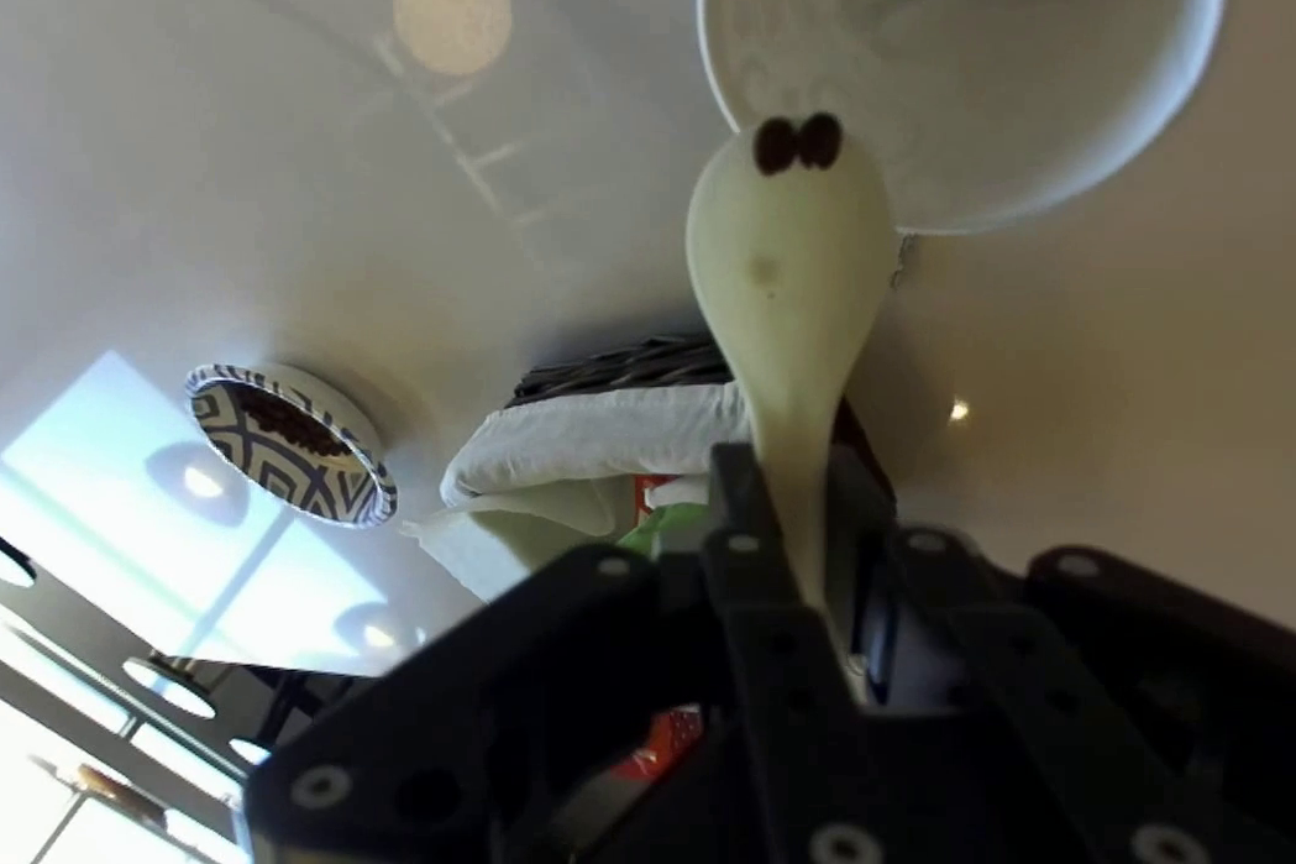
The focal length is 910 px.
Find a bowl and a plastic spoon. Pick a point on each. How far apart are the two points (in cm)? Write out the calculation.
Bowl: at (303, 451), depth: about 61.9 cm
Plastic spoon: at (790, 239), depth: about 15.7 cm
Offset in the image plane: about 25.0 cm
Depth offset = 61.9 - 15.7 = 46.2 cm
Distance = sqrt(offset in the image plane^2 + depth offset^2) = sqrt(25.0^2 + 46.2^2) = 52.5 cm
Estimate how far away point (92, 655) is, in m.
3.42
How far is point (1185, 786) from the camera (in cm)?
7.5
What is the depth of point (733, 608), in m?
0.11
